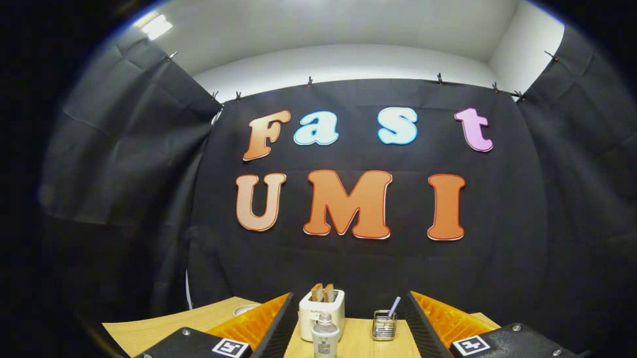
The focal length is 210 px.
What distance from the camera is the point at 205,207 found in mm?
1120

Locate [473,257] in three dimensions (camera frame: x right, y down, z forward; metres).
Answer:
(0.573, 0.321, 0.596)

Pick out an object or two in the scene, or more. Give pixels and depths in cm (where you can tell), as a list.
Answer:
- small clear bottle (324,347)
- small glass cup (384,325)
- white toaster (316,308): 48.3 cm

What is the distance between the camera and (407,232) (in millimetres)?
711

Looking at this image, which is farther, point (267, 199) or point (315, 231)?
point (267, 199)

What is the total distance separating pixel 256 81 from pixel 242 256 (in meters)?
1.622

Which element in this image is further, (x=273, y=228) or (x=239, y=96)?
(x=239, y=96)

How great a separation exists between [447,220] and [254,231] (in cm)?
83.0

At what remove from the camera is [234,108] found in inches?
56.16

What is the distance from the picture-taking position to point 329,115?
1047 millimetres

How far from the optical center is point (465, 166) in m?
0.734

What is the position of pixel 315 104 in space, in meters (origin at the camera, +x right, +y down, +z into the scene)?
(-0.029, -0.472, 1.125)

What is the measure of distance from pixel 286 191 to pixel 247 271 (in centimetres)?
47.3

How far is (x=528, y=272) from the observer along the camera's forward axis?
1.528ft

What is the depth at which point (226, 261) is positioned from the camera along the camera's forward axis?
949 millimetres

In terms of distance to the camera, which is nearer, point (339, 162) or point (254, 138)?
point (339, 162)

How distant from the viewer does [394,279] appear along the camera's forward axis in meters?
0.662

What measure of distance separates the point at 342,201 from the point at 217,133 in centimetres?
107.0
